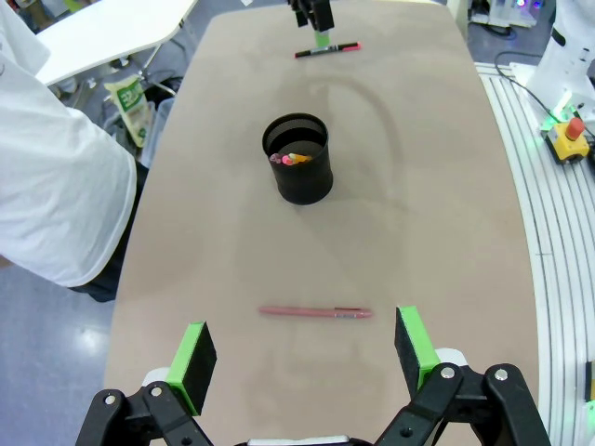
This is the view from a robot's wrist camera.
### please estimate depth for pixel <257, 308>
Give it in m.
0.428 metres

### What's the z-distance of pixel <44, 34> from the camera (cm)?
107.0 centimetres

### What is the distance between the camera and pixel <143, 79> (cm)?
176.0 centimetres

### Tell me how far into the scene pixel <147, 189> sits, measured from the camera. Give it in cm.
53.5 centimetres

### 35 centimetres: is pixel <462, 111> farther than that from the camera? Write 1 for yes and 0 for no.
1

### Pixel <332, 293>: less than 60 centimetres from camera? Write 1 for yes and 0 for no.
1

